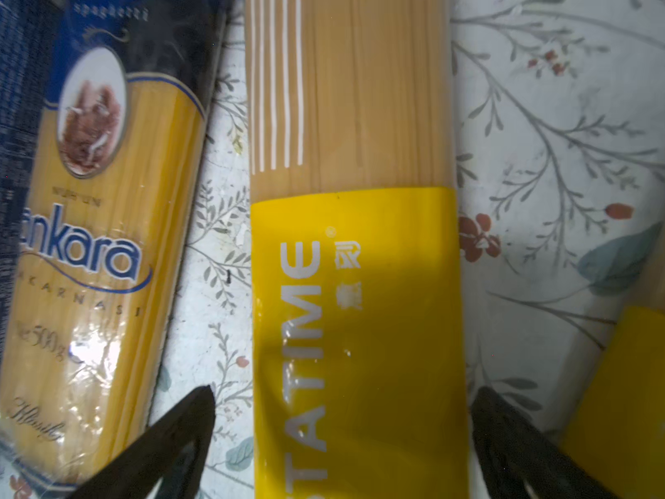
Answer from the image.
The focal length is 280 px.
distance from camera to the spot at (199, 245), in centimeters? No need to be exact. Reply in plain English. Its depth is about 14 centimetres.
distance from camera to the spot at (84, 85), in centimeters? No need to be exact. Reply in plain English. Its depth is about 13 centimetres.
distance from camera to the spot at (561, 171), in centimeters? No need to be exact. Reply in plain English. Its depth is about 10 centimetres.
distance from camera to the spot at (641, 354), in centimeters? No need to be exact. Reply in plain English. Its depth is about 8 centimetres.
distance from camera to the spot at (184, 277), in centimeters? No need to be exact. Reply in plain English. Its depth is about 15 centimetres.
distance from camera to the spot at (134, 132), in centimeters? No need to be exact. Reply in plain English. Its depth is about 13 centimetres.
What's the camera's distance to the spot at (572, 260), in centimeters? No need to be exact. Reply in plain English. Somewhere near 10 centimetres.
What distance separates the spot at (199, 245) from the spot at (561, 171), in centimeters? No need to be exact. Reply in plain English. roughly 16 centimetres
